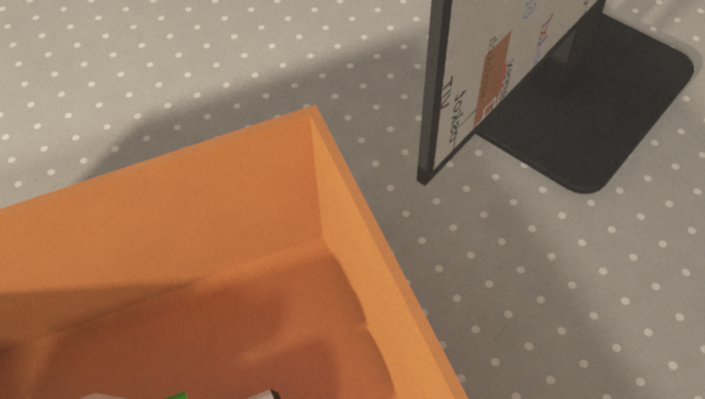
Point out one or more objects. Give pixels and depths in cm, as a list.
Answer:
- monitor [559,101]: 75.4 cm

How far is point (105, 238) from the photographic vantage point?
0.562 m

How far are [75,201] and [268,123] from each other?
142 mm

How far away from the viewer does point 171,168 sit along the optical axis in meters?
0.530

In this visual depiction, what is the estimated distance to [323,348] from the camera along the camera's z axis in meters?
0.622

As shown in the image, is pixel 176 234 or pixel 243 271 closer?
pixel 176 234

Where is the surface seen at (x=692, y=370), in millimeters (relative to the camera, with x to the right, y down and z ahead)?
(272, 137, 608)

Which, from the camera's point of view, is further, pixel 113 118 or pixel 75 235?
pixel 113 118

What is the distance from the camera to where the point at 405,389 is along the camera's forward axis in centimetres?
55.7

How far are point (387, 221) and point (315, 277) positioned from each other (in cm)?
8.6

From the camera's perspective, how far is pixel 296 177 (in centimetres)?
59.7

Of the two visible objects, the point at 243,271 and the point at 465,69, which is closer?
the point at 465,69

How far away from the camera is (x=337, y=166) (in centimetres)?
51.7

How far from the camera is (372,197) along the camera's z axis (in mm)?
708

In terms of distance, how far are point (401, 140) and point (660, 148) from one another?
0.249 meters

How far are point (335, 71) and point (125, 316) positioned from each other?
1.077 ft

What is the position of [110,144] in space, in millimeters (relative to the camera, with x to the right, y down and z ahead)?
(-238, -54, 749)

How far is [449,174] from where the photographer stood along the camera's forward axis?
0.720 m
